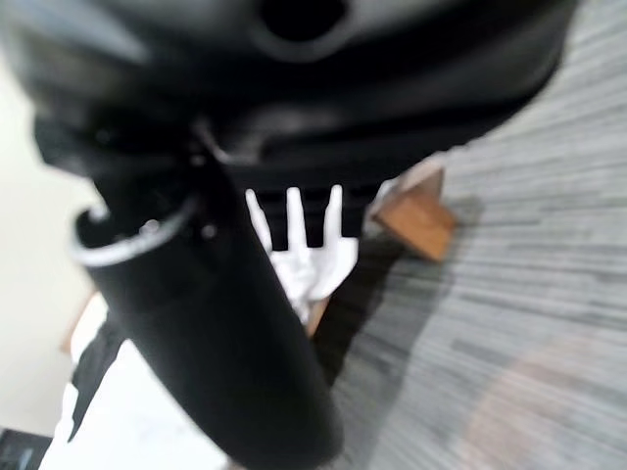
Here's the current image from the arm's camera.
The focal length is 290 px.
1. Work out which of the spot at pixel (446,292) and the spot at pixel (254,258) is closer to the camera.
the spot at pixel (254,258)
2. Depth estimate for the spot at pixel (259,274), please. I need it in centimetres. Round it.
approx. 7 cm
3. How far away from the viewer does the spot at pixel (155,64) sit (centimetres)? Round it.
approx. 4 cm
4. Find the depth of the spot at pixel (405,334). I need it in centimetres. Round it.
approx. 83 cm
5. distance camera the spot at pixel (411,378)
I need it in centimetres. Round it.
approx. 76 cm
6. Depth reading at the spot at pixel (440,329) (centimetres)? Round it.
approx. 76 cm
7. How far does the spot at pixel (411,378) sit from the spot at pixel (440,329) (centimetres)? Round it.
approx. 14 cm
8. How long would a straight line from the spot at pixel (405,334) to the spot at pixel (254,258) be (centimetres)? Round it.
approx. 84 cm
